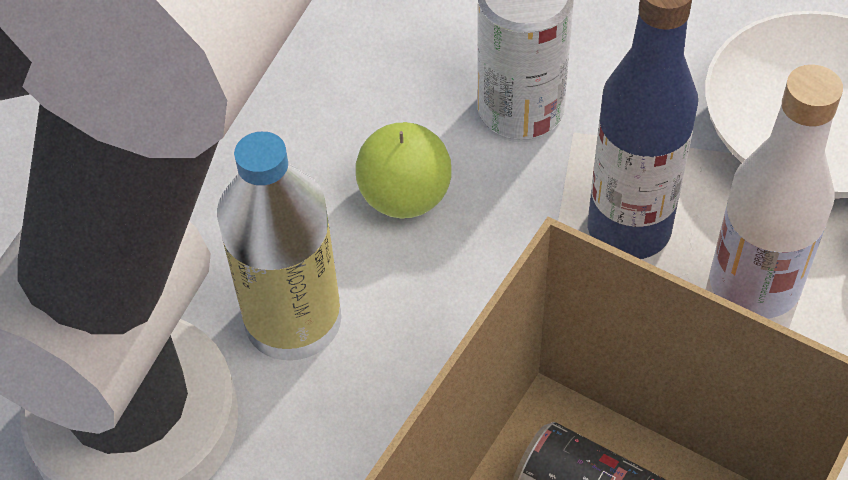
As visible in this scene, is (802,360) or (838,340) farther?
(838,340)

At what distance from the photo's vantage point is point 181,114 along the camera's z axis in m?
0.49

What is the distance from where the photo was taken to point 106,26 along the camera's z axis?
1.515 ft

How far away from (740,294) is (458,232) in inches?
8.30

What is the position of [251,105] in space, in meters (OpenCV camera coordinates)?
(-0.132, -0.103, 1.061)

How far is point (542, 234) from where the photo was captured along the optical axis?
30.51 inches

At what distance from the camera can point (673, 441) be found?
884 millimetres

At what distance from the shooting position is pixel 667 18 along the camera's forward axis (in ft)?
2.61

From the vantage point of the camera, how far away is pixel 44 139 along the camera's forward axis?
594 mm

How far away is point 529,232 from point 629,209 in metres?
0.09

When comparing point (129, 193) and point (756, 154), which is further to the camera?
point (756, 154)

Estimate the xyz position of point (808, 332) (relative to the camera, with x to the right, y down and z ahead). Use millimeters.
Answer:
(258, 62, 931)

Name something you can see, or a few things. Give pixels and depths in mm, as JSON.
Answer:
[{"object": "can", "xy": [523, 65], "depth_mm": 963}]

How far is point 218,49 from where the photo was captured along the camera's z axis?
45.7cm

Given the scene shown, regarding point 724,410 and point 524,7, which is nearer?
point 724,410

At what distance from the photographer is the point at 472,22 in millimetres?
1105

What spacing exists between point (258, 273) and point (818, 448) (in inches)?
13.62

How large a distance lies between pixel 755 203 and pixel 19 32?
470 millimetres
